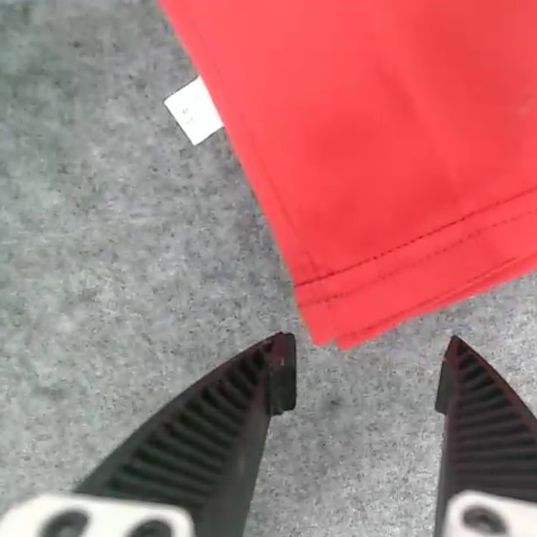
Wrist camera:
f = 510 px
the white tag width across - 0.4 inches
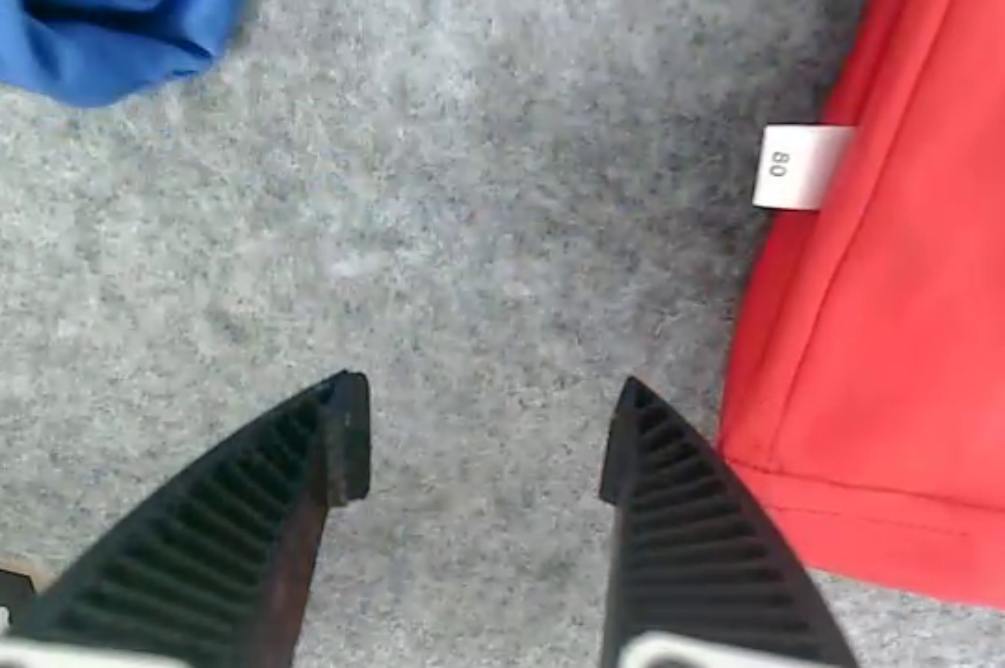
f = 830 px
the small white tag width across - 0.5 inches
